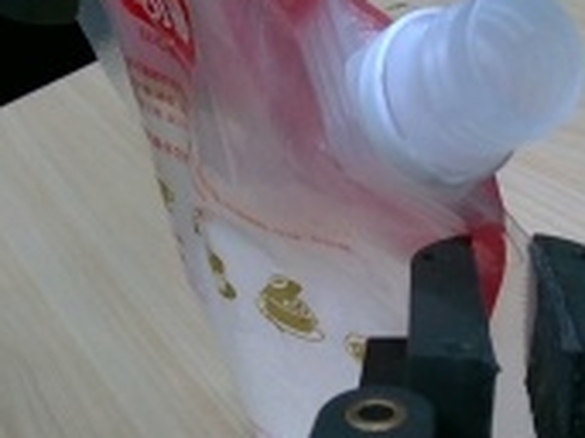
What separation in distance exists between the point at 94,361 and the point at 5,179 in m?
0.158

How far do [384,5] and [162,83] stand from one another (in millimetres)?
364

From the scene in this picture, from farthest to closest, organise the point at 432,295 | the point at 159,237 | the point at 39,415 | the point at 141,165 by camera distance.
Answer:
the point at 141,165
the point at 159,237
the point at 39,415
the point at 432,295

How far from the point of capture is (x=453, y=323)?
79 millimetres

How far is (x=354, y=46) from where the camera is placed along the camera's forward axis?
3.99 inches

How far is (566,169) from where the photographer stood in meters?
0.343

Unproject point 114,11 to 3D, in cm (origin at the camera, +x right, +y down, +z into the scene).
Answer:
(-3.5, -4.2, 16.4)

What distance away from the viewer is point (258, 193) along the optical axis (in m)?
0.148

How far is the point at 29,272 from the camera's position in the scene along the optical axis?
1.259ft

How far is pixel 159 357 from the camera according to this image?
1.059 feet

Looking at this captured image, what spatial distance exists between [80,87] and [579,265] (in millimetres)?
452

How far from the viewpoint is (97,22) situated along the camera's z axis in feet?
0.564

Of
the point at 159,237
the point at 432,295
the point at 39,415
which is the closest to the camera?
the point at 432,295

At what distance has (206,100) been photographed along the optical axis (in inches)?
6.00

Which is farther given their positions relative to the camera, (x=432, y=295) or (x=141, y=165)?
(x=141, y=165)

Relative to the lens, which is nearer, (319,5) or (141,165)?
(319,5)

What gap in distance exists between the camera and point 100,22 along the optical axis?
0.171m

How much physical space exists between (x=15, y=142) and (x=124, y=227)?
0.400 feet

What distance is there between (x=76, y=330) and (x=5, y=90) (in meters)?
0.902

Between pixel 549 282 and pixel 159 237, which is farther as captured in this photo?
pixel 159 237

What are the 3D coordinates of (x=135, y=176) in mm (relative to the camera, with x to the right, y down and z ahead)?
(-81, -22, 420)

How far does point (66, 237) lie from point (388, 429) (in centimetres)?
35.0

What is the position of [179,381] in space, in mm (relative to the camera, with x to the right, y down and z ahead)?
(-44, 66, 310)
